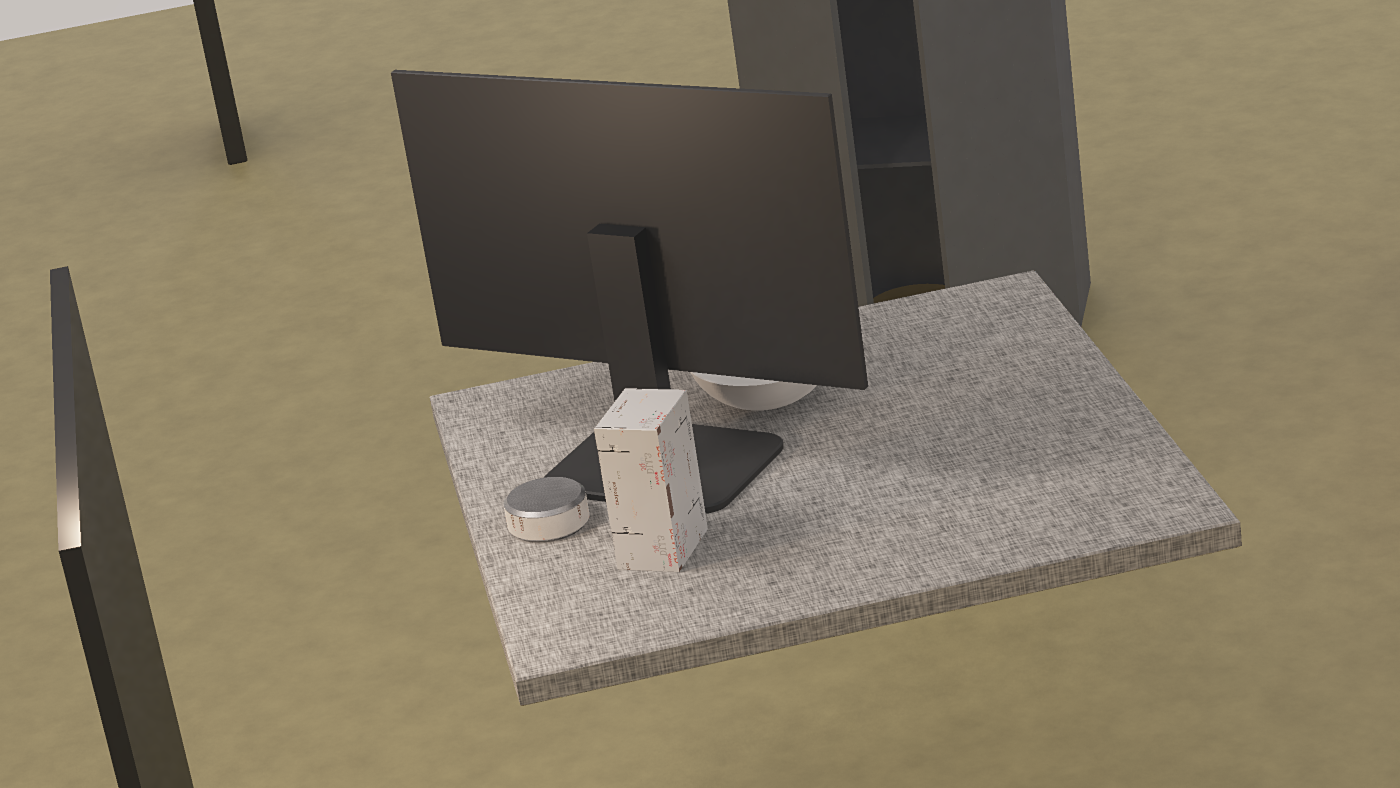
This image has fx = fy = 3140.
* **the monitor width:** 0.3 m
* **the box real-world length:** 0.2 m
